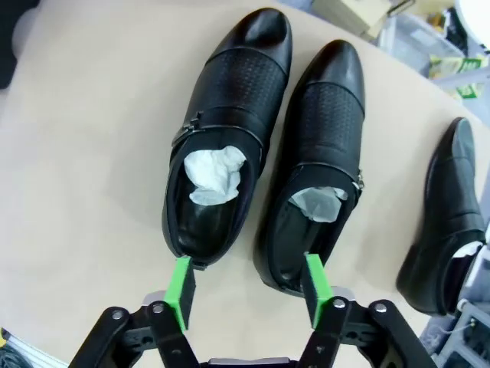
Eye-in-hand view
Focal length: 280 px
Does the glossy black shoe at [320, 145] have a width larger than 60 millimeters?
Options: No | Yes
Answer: Yes
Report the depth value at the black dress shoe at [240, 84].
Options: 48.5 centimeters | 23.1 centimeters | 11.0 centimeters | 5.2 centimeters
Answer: 23.1 centimeters
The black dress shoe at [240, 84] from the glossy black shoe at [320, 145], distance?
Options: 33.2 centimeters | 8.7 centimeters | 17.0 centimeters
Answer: 8.7 centimeters
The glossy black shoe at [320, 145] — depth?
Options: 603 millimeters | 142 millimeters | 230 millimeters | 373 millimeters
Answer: 230 millimeters
